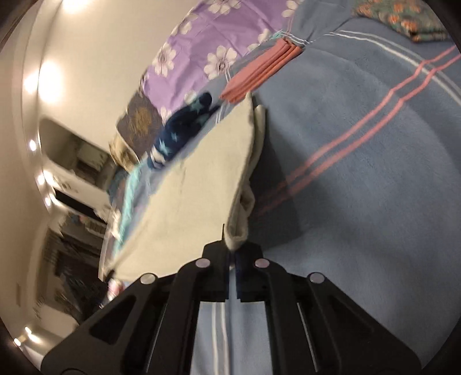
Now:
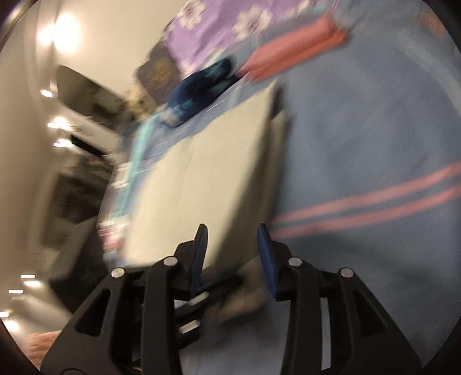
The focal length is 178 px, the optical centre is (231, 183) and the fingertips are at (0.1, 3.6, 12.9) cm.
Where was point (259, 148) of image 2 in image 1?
[249, 138]
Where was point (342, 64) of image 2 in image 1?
[300, 66]
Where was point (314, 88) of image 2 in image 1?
[282, 88]
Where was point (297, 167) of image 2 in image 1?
[281, 142]
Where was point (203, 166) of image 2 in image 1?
[200, 176]
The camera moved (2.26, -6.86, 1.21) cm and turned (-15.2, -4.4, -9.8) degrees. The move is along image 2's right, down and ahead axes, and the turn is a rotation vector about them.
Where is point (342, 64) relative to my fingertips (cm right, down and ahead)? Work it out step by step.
In image 1: (300, 66)
Lens distortion: large, but it mostly cancels out here
With the camera's turn undone = (300, 66) rotated by (15.2, 4.4, 9.8) degrees = (366, -5)
Disparity in y = -5 − 64 = -69 px
Pixels from centre = -5 − 183 = -188 px
Depth = (focal length × move down − pixels from centre × move ahead) / disparity = (178 × (-6.86) − (-188) × 1.21) / (-69) = (-1221.08 − (-227.48)) / (-69) = -993.6 / (-69) = 14.4 cm
Right of the camera ≈ 13.3 cm
Down from the camera ≈ -14.1 cm
From the fingertips = (right, down, depth) − fingertips = (13.3, -14.1, 14.4) − (0.1, 3.6, 12.9) = (13.2, -17.7, 1.5) cm
Would closing now pinch that exact spot? no
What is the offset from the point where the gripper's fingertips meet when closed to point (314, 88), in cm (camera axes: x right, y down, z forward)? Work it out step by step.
In image 1: (282, 88)
Lens distortion: large, but it mostly cancels out here
With the camera's turn undone = (282, 88) rotated by (15.2, 4.4, 9.8) degrees = (334, 26)
Disparity in y = 26 − 88 = -62 px
Pixels from centre = 26 − 183 = -157 px
Depth = (focal length × move down − pixels from centre × move ahead) / disparity = (178 × (-6.86) − (-157) × 1.21) / (-62) = (-1221.08 − (-189.97)) / (-62) = -1031.11 / (-62) = 16.6 cm
Right of the camera ≈ 9.6 cm
Down from the camera ≈ -10.9 cm
From the fingertips = (right, down, depth) − fingertips = (9.6, -10.9, 16.6) − (0.1, 3.6, 12.9) = (9.5, -14.5, 3.7) cm
Would closing now pinch that exact spot? no
